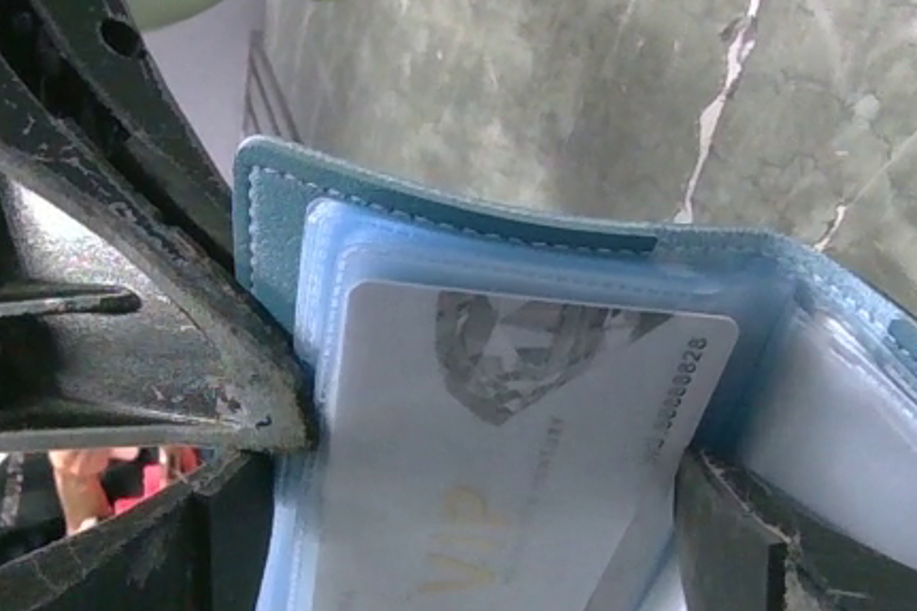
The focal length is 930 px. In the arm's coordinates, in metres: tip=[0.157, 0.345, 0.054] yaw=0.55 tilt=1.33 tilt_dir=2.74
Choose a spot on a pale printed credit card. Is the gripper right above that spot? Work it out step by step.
Pale printed credit card: at (520, 403)
Going straight down, the gripper lands at: (709, 458)
Offset right in the image ≈ 0.019 m (as if seen from straight overhead; perspective puts the point's pixel left of the landing spot)
Offset up in the image ≈ 0.010 m
Image right, in the arm's axes = (cos(yaw), sin(yaw)) = (cos(0.55), sin(0.55)) = (0.853, 0.523)
Image up, in the arm's axes = (-sin(yaw), cos(yaw)) = (-0.523, 0.853)
Move = offset right · image right + offset up · image up = 0.019 · (0.853, 0.523) + 0.010 · (-0.523, 0.853) = (0.011, 0.018) m
New position = tip + move = (0.157, 0.345) + (0.011, 0.018) = (0.168, 0.363) m
Length of the move = √(0.011² + 0.018²) = 0.021 m
Lined up (within 0.02 m)? 0.021 ≥ 0.02, so no
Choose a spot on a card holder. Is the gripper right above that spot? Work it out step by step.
Card holder: at (858, 414)
Going straight down, the gripper lands at: (709, 458)
Offset right in the image ≈ 0.047 m
Offset up in the image ≈ 0.009 m
Image right, in the arm's axes = (cos(yaw), sin(yaw)) = (cos(0.55), sin(0.55)) = (0.853, 0.523)
Image up, in the arm's axes = (-sin(yaw), cos(yaw)) = (-0.523, 0.853)
Move = offset right · image right + offset up · image up = 0.047 · (0.853, 0.523) + 0.009 · (-0.523, 0.853) = (0.035, 0.032) m
New position = tip + move = (0.157, 0.345) + (0.035, 0.032) = (0.192, 0.377) m
Length of the move = √(0.035² + 0.032²) = 0.047 m
Lined up (within 0.02 m)? 0.047 ≥ 0.02, so no
